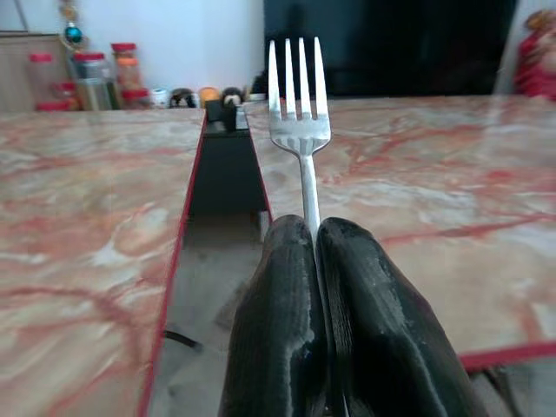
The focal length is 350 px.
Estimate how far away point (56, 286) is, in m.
0.28
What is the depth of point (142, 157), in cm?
54.8
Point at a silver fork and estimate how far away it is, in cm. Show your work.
Pixel: (304, 136)
Endpoints: (275, 144), (330, 138)
Span in pixels = √((330 − 275)² + (144 − 138)²) = 55 px
Actual span ≈ 2.1 cm
Depth = focal length × actual span ÷ span in pixels = 350 × 2.1 ÷ 55 = 13.4 cm
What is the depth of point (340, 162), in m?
0.50
